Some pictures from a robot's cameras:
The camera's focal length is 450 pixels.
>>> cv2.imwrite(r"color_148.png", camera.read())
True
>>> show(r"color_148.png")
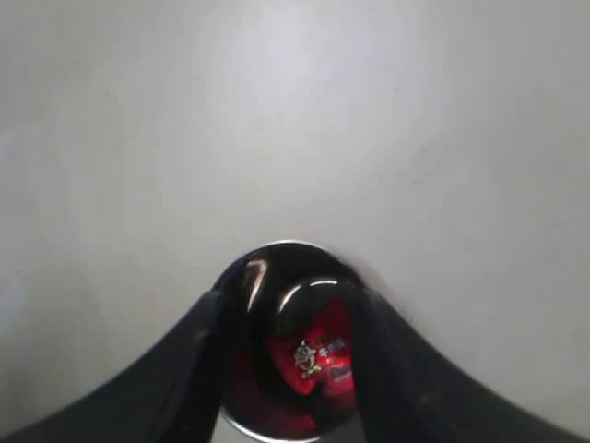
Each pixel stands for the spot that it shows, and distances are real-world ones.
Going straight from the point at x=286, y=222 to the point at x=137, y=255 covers 0.094 m.
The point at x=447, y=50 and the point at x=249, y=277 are 0.161 m apart.
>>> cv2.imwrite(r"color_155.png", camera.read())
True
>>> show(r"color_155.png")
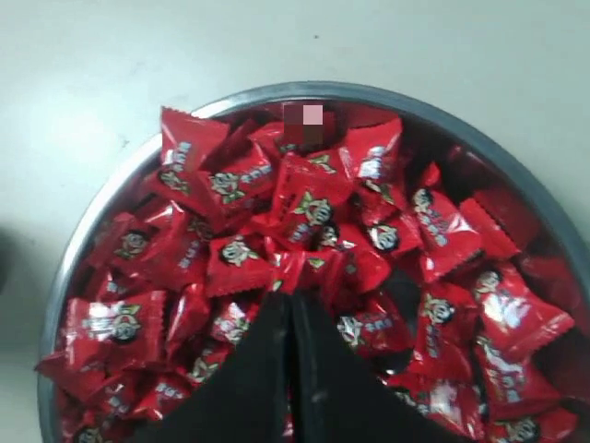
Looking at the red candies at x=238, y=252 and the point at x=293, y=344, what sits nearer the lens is the point at x=293, y=344.
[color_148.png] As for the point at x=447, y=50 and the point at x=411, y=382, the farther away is the point at x=447, y=50.
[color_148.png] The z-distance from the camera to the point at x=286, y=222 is 0.246 m.
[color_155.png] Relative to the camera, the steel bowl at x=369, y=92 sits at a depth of 0.192 m.
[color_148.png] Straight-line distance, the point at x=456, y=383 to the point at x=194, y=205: 0.209 m.
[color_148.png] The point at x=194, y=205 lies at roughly 0.265 m from the camera.
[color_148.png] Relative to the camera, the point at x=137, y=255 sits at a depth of 0.268 m.
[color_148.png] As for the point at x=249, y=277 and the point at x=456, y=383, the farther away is the point at x=249, y=277.
